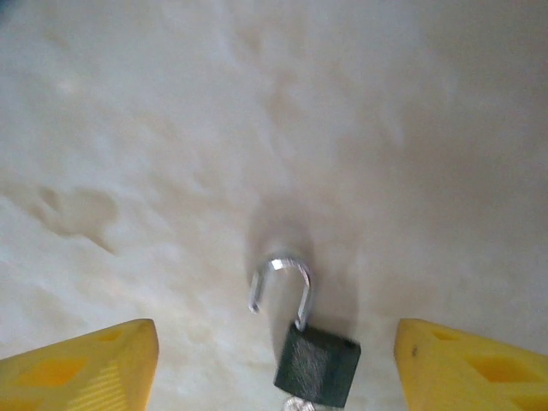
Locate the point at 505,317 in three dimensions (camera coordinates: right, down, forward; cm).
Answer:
(9.8, 4.6, 14.1)

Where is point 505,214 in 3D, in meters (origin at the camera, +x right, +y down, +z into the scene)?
(0.094, 0.002, 0.135)

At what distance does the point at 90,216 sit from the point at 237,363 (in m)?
0.097

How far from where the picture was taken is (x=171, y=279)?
15.5cm

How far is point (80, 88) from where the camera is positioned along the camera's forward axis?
0.147 meters

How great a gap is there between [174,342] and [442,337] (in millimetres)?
123

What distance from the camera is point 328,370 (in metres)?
0.138

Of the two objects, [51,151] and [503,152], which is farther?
[51,151]

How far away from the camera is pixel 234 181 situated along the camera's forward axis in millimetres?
145

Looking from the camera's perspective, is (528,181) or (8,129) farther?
(8,129)

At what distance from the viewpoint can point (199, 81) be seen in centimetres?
14.1

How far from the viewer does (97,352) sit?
0.234 feet

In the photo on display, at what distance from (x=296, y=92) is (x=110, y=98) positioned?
0.266 ft

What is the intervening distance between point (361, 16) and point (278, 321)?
0.132 m

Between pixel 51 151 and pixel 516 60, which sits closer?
pixel 516 60

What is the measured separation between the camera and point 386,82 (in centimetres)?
13.3

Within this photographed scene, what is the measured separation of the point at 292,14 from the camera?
0.134 m

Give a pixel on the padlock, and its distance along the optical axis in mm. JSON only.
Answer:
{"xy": [317, 364], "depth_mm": 139}
